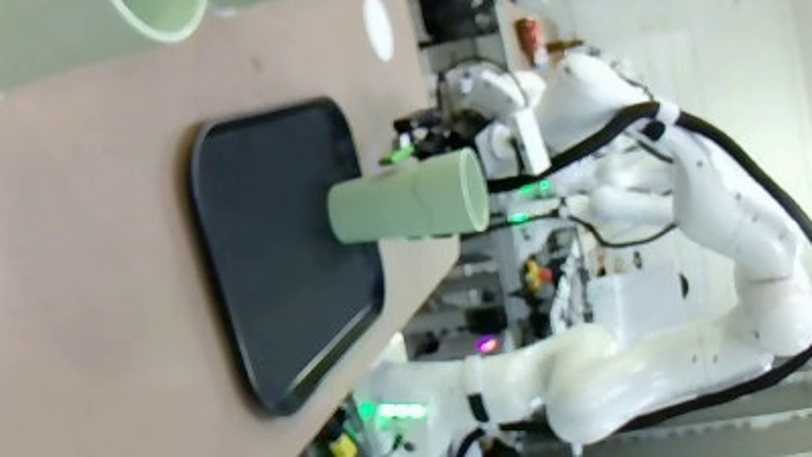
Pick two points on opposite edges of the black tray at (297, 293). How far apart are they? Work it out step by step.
Actual size ≈ 26.4 cm
Endpoints: (260, 114), (320, 381)
Apparent size = sqrt((320 - 260)^2 + (381 - 114)^2) = 274 px
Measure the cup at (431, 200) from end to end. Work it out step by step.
Actual size ≈ 17.2 cm
Endpoints: (332, 225), (486, 187)
Apparent size = sqrt((486 - 332)^2 + (225 - 187)^2) = 159 px
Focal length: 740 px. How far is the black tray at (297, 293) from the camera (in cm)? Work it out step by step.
Distance = focal length * actual size / apparent size = 740 * 26.4 / 274 = 71.3 cm
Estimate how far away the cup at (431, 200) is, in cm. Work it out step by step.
Distance = focal length * actual size / apparent size = 740 * 17.2 / 159 = 80.1 cm
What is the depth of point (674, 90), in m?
5.05
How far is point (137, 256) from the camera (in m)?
0.49
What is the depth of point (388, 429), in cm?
116.0
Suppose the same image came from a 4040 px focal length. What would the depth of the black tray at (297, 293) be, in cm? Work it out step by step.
Distance = focal length * actual size / apparent size = 4040 * 26.4 / 274 = 389.3 cm
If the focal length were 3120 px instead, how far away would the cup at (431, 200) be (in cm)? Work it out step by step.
Distance = focal length * actual size / apparent size = 3120 * 17.2 / 159 = 337.5 cm
